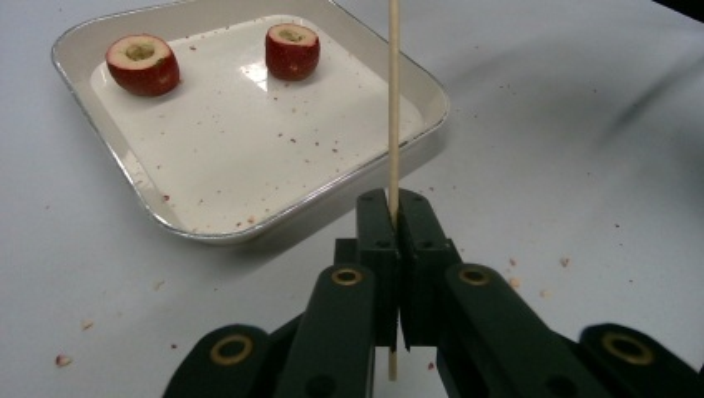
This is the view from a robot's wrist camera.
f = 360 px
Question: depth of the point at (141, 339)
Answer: Approximately 11.6cm.

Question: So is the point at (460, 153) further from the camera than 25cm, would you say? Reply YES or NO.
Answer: NO

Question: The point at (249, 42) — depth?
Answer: Roughly 21.4cm.

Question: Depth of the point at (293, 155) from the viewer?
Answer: Somewhere near 16.7cm.

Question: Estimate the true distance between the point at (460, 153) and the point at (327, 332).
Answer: It comes to 15.2cm.

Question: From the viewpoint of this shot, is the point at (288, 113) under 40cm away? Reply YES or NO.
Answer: YES

